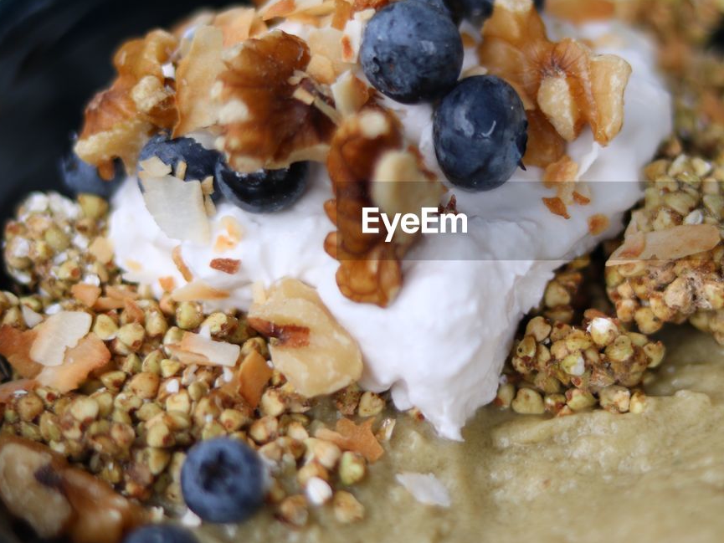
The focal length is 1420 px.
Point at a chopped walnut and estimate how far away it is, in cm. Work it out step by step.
Location: (350, 203)
Edge pixels: (360, 111), (367, 302)
Span in the image = √((367 - 360)² + (302 - 111)²) = 191 px
True span ≈ 2.4 cm
Depth = focal length × true span / span in the image = 1420 × 2.4 / 191 = 17.8 cm
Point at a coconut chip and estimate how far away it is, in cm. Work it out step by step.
Location: (664, 244)
Edge pixels: (605, 260), (719, 234)
Span in the image = √((719 - 605)² + (260 - 234)²) = 117 px
True span ≈ 1.6 cm
Depth = focal length × true span / span in the image = 1420 × 1.6 / 117 = 19.4 cm
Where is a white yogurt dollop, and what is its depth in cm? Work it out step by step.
Location: (444, 268)
Edge pixels: (126, 276), (637, 195)
Span in the image = √((637 - 126)² + (276 - 195)²) = 517 px
True span ≈ 7.0 cm
Depth = focal length × true span / span in the image = 1420 × 7.0 / 517 = 19.2 cm
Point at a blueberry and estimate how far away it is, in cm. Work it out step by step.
Location: (480, 133)
Edge pixels: (473, 189), (488, 74)
Span in the image = √((488 - 473)² + (189 - 74)²) = 116 px
True span ≈ 1.5 cm
Depth = focal length × true span / span in the image = 1420 × 1.5 / 116 = 18.4 cm
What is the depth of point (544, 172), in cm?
20.1
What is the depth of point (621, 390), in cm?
19.5
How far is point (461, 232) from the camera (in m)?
0.192
